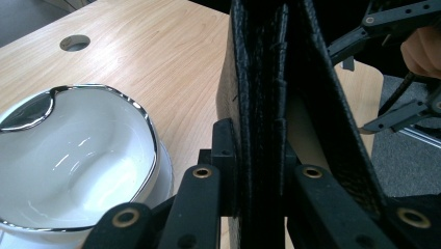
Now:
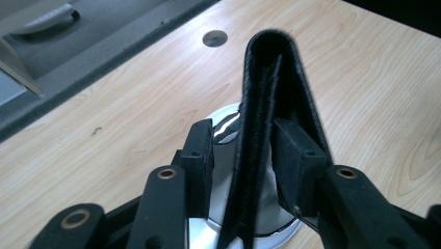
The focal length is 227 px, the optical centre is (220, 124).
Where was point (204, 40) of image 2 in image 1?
[62, 46]
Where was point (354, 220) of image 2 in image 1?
on the gripper
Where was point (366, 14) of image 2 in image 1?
[224, 16]
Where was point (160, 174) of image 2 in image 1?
on the gripper
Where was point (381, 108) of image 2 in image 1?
hidden
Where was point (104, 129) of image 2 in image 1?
out of view
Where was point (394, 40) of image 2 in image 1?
hidden
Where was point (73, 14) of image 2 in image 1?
out of view
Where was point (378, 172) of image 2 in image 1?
hidden
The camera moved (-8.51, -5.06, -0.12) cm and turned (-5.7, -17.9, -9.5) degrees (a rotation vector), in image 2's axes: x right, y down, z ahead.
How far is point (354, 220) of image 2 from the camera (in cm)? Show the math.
Match in image 1: it moves with the camera, so can't triangulate
Estimated depth ≈ 5.2 cm
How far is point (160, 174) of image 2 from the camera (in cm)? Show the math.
Match in image 1: it moves with the camera, so can't triangulate
Estimated depth ≈ 7.0 cm
